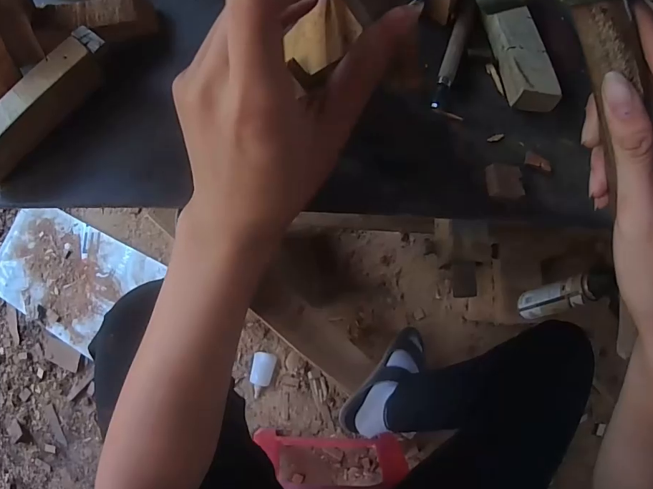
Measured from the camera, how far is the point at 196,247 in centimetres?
22.2

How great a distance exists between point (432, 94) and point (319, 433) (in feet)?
2.983

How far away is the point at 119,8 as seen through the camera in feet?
0.874

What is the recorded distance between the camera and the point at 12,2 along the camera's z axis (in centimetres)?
19.7

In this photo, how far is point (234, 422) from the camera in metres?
0.402

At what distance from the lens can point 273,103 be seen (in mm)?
151

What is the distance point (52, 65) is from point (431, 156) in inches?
10.24

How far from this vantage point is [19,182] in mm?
254

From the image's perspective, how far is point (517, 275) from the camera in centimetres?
96.1

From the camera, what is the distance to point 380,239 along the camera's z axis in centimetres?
109.3

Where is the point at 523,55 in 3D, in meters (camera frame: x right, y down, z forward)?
(0.151, -0.140, 0.285)

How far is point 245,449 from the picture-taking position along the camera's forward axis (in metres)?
0.410

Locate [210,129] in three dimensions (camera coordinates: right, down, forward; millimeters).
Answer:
(-46, -47, 170)

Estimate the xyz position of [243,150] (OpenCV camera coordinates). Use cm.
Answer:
(-3.2, -3.8, 17.0)
